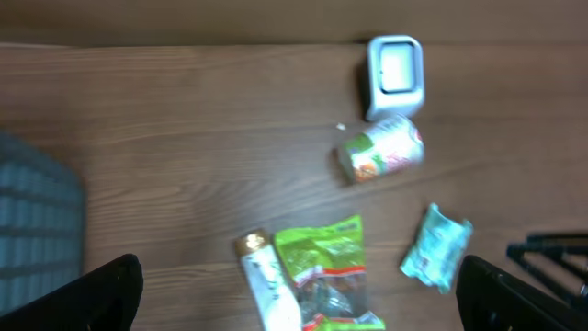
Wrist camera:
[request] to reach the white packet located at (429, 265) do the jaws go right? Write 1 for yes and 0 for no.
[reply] 1
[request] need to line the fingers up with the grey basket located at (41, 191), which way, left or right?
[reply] left
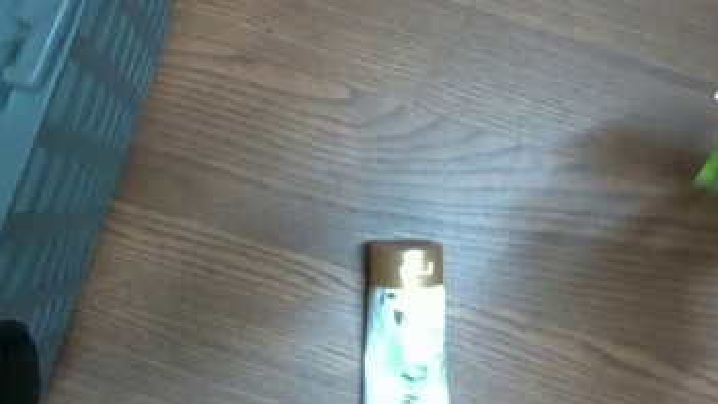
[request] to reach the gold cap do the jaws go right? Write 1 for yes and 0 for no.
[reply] 1
